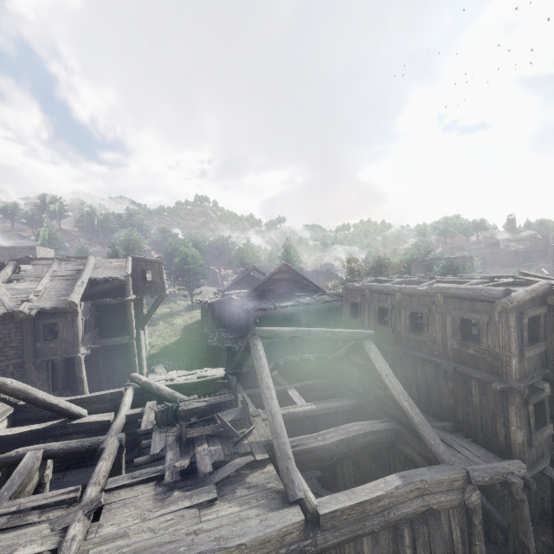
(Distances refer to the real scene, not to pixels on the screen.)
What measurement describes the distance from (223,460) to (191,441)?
4.61 feet

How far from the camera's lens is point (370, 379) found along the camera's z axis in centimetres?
1113

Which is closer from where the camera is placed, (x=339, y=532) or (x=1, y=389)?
(x=339, y=532)

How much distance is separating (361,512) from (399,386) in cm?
443

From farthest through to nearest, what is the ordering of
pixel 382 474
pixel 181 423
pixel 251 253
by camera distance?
pixel 251 253 → pixel 382 474 → pixel 181 423

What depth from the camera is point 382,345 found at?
1407cm

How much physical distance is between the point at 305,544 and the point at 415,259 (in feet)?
145

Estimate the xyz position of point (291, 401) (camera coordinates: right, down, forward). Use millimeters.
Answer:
(620, 5388, 12016)

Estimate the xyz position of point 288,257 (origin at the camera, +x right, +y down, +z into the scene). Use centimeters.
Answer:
(190, -316, 4497)

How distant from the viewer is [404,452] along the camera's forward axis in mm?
9094

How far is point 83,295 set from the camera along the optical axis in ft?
59.8

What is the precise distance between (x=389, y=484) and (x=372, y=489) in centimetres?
48

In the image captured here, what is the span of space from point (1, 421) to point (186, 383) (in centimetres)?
691

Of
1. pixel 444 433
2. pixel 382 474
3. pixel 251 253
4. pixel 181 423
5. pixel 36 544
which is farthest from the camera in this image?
pixel 251 253

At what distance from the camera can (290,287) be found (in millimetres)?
26141

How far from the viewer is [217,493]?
6.84 meters

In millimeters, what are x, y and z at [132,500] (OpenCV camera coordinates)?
(-3488, 5383, 6664)

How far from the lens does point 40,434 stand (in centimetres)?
966

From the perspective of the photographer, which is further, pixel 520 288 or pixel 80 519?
pixel 520 288

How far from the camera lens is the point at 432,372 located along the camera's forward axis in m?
11.5

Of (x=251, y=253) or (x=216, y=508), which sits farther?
(x=251, y=253)

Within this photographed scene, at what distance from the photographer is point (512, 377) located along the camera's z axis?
8836mm

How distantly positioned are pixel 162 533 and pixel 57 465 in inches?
395
